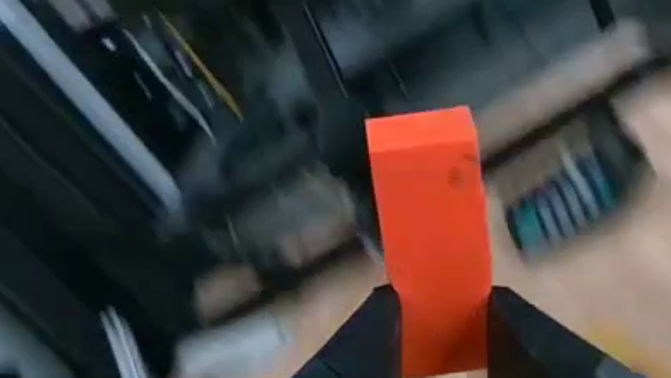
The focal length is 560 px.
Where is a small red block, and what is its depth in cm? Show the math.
Position in the image: (426, 232)
Endpoints: (418, 112), (452, 374)
Span in the image = sqrt((452 - 418)^2 + (374 - 112)^2) = 264 px
True span ≈ 5.1 cm
Distance = focal length * true span / span in the image = 560 * 5.1 / 264 = 10.8 cm
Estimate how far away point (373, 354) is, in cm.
7.5
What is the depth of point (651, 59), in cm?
65.9
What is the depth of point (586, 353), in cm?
7.5
